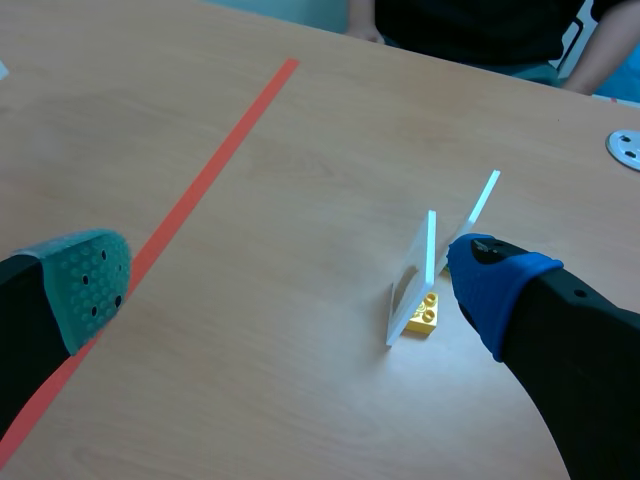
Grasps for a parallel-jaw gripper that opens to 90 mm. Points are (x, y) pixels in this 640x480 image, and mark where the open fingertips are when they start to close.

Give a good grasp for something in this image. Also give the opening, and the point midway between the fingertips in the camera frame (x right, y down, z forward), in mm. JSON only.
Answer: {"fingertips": [[399, 266], [437, 275]], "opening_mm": 30, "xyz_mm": [71, 25, 303]}

